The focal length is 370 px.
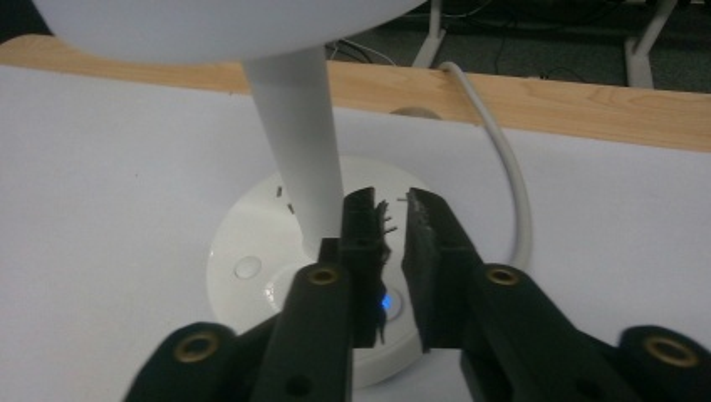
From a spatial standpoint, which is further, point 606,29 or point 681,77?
point 606,29

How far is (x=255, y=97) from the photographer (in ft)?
0.341

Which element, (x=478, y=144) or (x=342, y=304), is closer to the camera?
(x=342, y=304)

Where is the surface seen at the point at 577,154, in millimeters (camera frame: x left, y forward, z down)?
(-142, 230, -29)

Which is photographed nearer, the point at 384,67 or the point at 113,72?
the point at 384,67

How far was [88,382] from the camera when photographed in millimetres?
166

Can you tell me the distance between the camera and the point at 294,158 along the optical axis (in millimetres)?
118

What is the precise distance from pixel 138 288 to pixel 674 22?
2.104 metres

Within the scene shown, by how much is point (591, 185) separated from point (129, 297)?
267mm

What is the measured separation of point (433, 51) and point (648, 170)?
1.394 metres

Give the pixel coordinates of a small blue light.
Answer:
(386, 302)

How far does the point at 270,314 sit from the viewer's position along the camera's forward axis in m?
0.149

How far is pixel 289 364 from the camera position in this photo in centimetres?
4.9

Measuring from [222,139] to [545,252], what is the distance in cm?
22.6

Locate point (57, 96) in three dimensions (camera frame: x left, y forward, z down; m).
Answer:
(0.272, 0.331, -0.096)

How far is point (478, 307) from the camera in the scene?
64 mm

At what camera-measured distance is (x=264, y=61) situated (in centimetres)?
9.1

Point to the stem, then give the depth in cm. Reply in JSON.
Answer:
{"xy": [299, 143], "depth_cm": 11.3}

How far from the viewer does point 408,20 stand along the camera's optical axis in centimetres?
170.8
